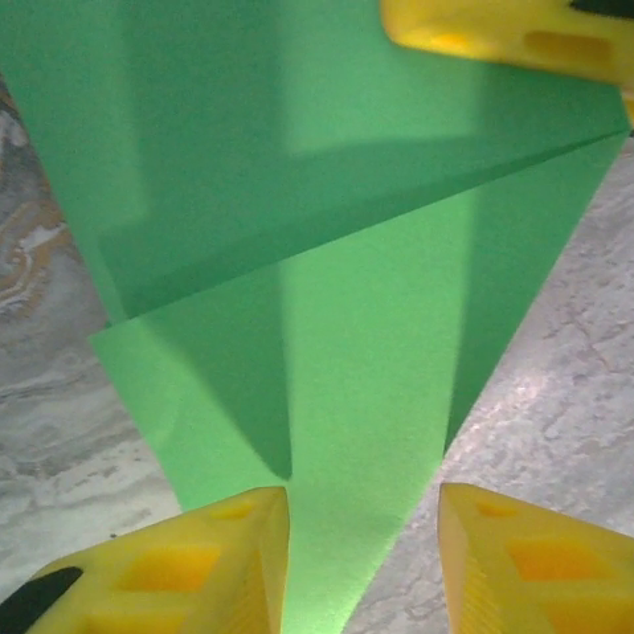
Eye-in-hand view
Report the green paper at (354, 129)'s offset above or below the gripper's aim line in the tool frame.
2.5 in up

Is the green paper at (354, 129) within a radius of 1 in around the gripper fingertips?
No

